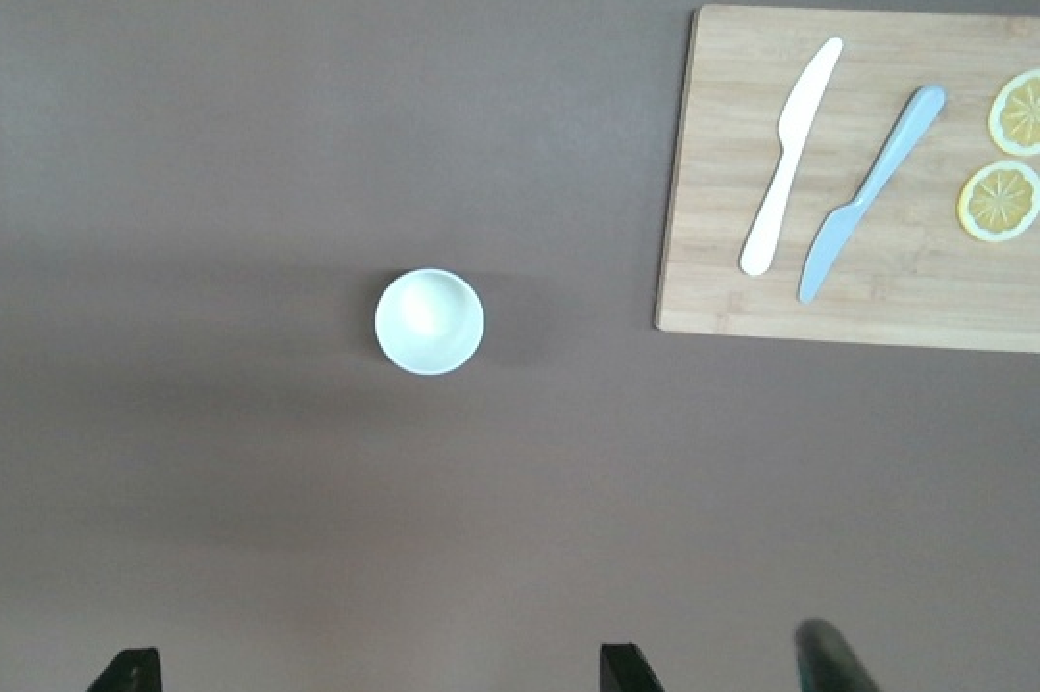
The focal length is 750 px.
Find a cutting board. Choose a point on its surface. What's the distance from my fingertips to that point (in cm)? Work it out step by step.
Where the fingertips would meet: at (380, 656), depth ≈ 16.4 cm
Cutting board: at (914, 281), depth ≈ 58.0 cm
Forward = object depth - fingertip depth = 58.0 - 16.4 = 41.6 cm
Right of the fingertips ≈ 39.2 cm
Down from the fingertips ≈ -14.2 cm
Total distance = sqrt(forward^2 + right^2 + down^2) = sqrt(41.6^2 + 39.2^2 + (-14.2)^2) = 58.9 cm
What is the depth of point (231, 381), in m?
0.63
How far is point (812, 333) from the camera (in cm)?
59.3
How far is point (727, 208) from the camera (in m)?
0.57
